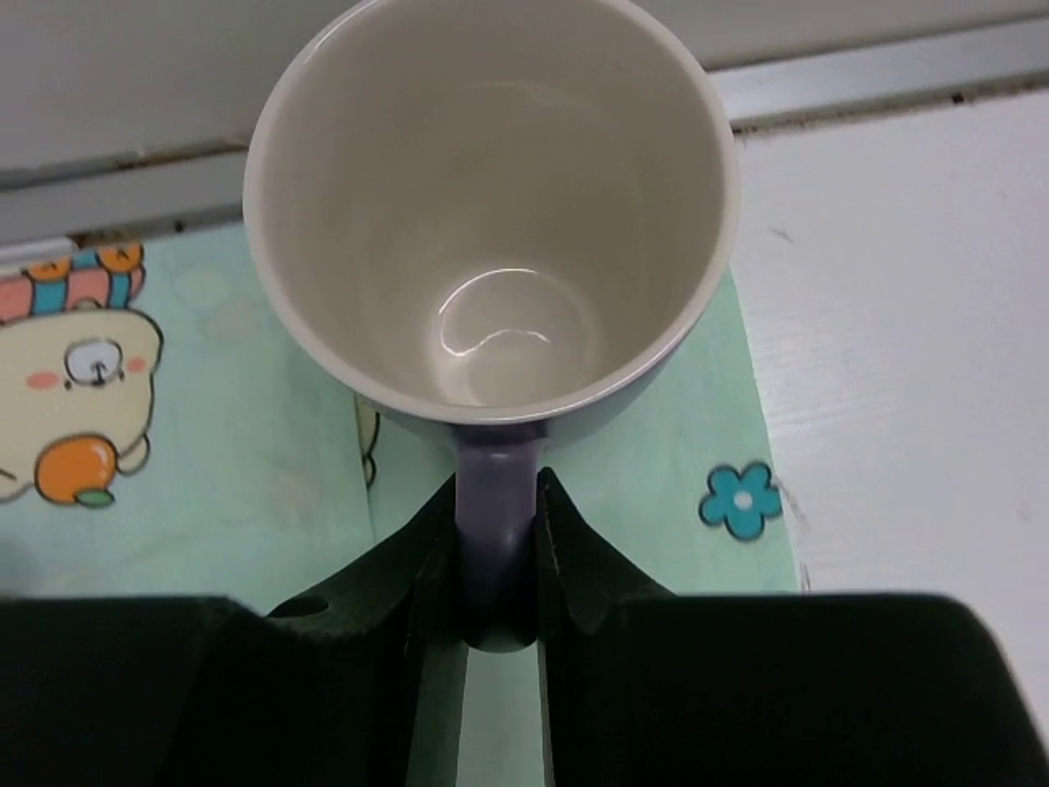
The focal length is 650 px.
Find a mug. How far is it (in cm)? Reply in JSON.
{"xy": [494, 184], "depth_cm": 15.3}
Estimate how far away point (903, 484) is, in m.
0.203
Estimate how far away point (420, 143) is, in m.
0.138
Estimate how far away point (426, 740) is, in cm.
7.3
